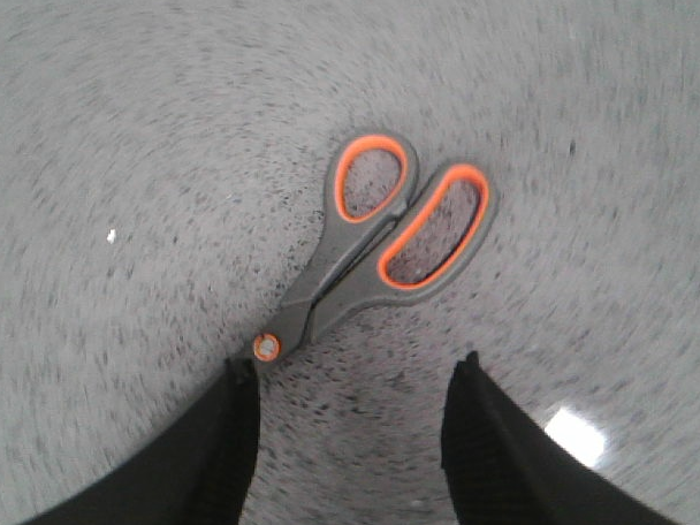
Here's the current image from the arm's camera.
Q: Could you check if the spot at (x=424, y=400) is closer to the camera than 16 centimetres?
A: No
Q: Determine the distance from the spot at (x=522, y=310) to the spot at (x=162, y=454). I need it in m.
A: 0.187 metres
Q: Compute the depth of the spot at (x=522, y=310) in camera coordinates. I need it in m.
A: 0.239 metres from the camera.
